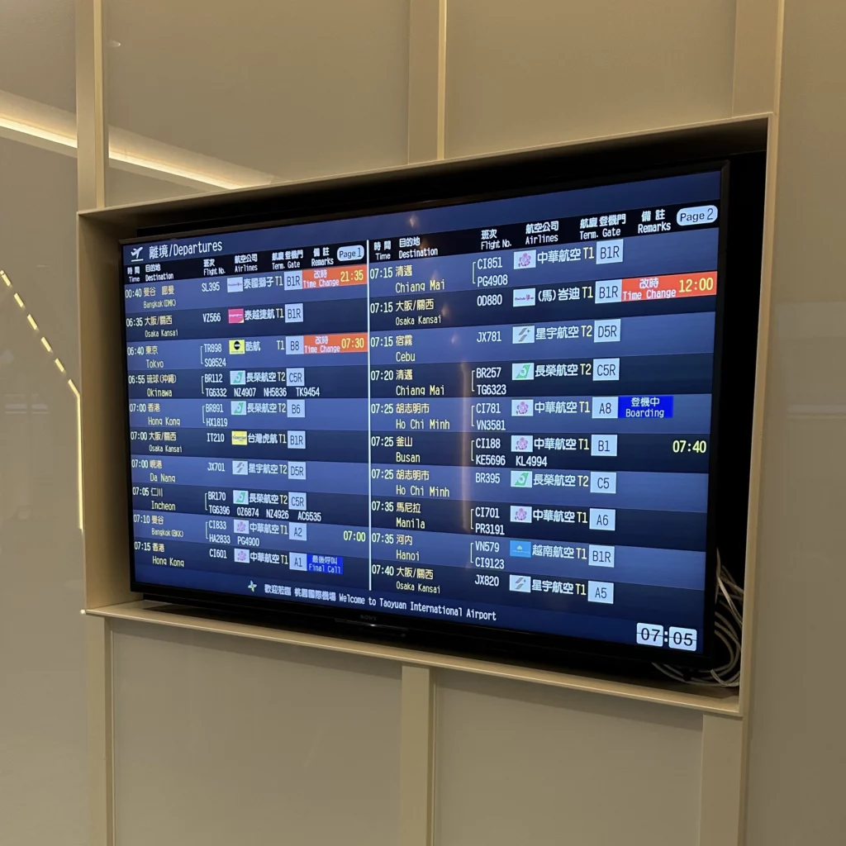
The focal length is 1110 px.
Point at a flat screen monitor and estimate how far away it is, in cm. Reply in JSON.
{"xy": [443, 415], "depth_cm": 204.3}
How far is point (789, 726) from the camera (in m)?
1.802
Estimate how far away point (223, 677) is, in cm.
226.4
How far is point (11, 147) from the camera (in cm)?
248.2
